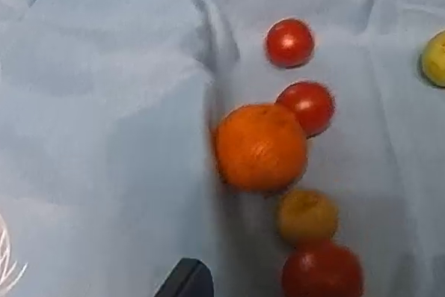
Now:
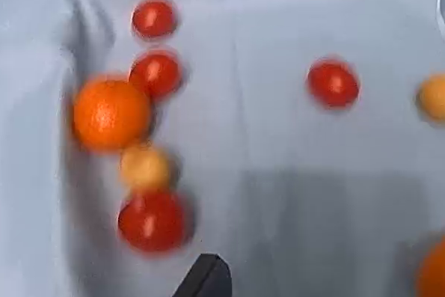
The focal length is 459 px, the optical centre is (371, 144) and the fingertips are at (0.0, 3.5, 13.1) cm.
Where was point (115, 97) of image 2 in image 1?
[277, 130]
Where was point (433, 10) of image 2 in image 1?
out of view
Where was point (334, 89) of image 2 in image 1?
out of view
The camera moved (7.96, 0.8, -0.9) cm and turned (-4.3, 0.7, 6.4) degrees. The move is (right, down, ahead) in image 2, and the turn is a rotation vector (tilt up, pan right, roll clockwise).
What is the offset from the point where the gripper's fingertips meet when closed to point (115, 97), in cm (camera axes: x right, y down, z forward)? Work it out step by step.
Same point in image 1: (277, 130)
Lens distortion: too large to triangulate
Depth by eye ≈ 19.5 cm
Right of the camera ≈ -12.2 cm
Down from the camera ≈ -2.2 cm
From the fingertips = (right, down, depth) - fingertips = (-12.2, -2.2, 19.5) - (0.0, 3.5, 13.1) = (-12.2, -5.7, 6.4) cm
Would closing now pinch that exact spot? no
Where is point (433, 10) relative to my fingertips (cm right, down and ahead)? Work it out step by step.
Same point in image 1: out of view, so can't triangulate
Depth by eye ≈ 31.5 cm
Right of the camera ≈ 4.4 cm
Down from the camera ≈ -9.6 cm
From the fingertips = (right, down, depth) - fingertips = (4.4, -9.6, 31.5) - (0.0, 3.5, 13.1) = (4.4, -13.1, 18.4) cm
Would closing now pinch that exact spot? no
